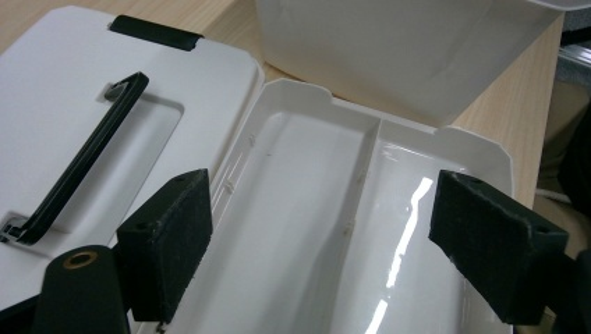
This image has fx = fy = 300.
the depth at the divided tray at [314, 173]? Give it in centimetres.
Answer:
Looks like 21.4 cm.
Quick sanity check: the spot at [307, 217] more than 50 cm out from the camera? True or false?
Answer:
false
how far away is the spot at [375, 312] from the camera in this shot
Give it in centimetres.
Answer:
17.8 cm or so.
